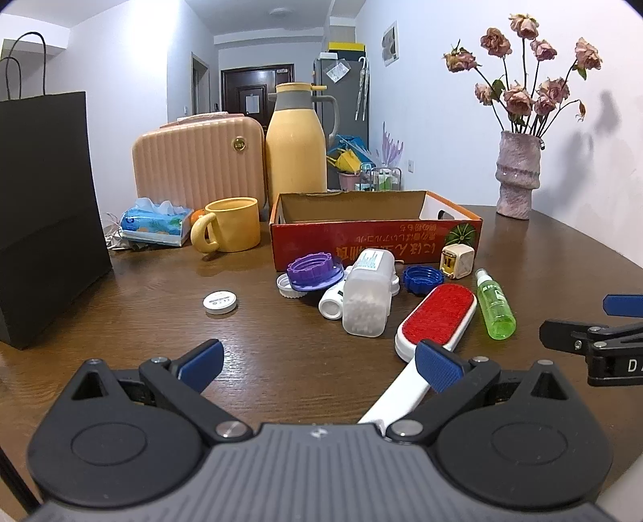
Between the small white round tin at pixel 220,301 and the open red cardboard box at pixel 374,239, the object deeper in the scene is the open red cardboard box.
Between the purple lid at pixel 316,271 and the red-and-white lint brush at pixel 436,317, the object deeper in the scene is the purple lid.
Between the green spray bottle at pixel 495,307 and the blue cap at pixel 422,277, the object deeper in the scene is the blue cap.
Between the yellow mug at pixel 229,231 and the beige cube charger at pixel 458,261, the object deeper in the scene is the yellow mug.
Between the surface at 204,26 and the surface at 275,172, the object deeper in the scene is the surface at 204,26.
Between the surface at 246,17 and the surface at 424,280, the object deeper in the scene is the surface at 246,17.
Checking the surface at 439,419 against the surface at 546,355, the farther from the camera turns out to be the surface at 546,355.
